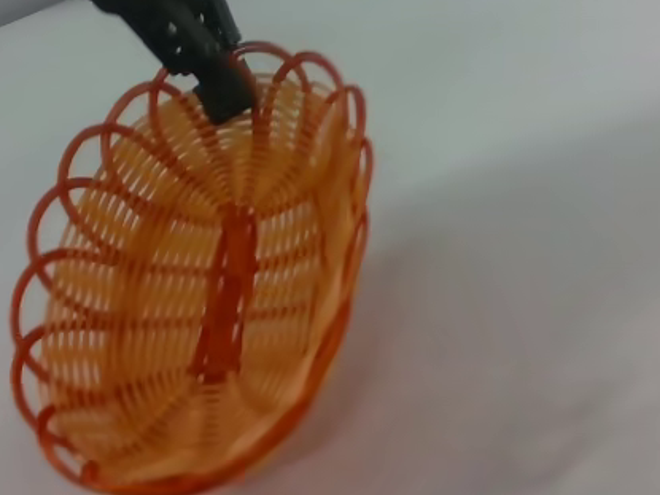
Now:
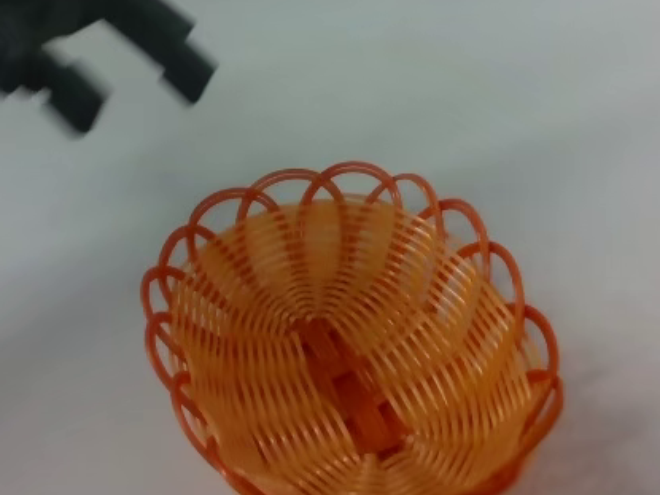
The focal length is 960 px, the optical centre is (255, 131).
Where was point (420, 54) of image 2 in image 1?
[420, 38]
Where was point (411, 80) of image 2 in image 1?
[411, 64]
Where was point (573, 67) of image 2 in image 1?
[575, 40]
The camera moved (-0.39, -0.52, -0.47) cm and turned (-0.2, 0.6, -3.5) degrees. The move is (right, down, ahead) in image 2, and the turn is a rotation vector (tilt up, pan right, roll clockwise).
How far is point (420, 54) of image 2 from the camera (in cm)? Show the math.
Match in image 1: (420, 38)
Lens distortion: small
Without the rotation = (420, 38) rotated by (0.2, -0.6, 3.5) degrees = (415, 45)
Shift in y = 45 - 54 = -9 px, too small to triangulate
Depth by eye ~ 54.4 cm
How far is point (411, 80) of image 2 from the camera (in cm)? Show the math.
Match in image 1: (411, 64)
Lens distortion: small
Without the rotation = (411, 64) rotated by (0.2, -0.6, 3.5) degrees = (405, 70)
Shift in y = 70 - 80 = -10 px
Pixels from centre = 70 - 131 = -61 px
Depth = (focal length * move down - pixels from centre * move ahead) / shift = (960 * (-0.52) - (-61) * (-0.47)) / (-10) = (-499.2 - 28.67) / (-10) = -527.87 / (-10) = 52.8 cm
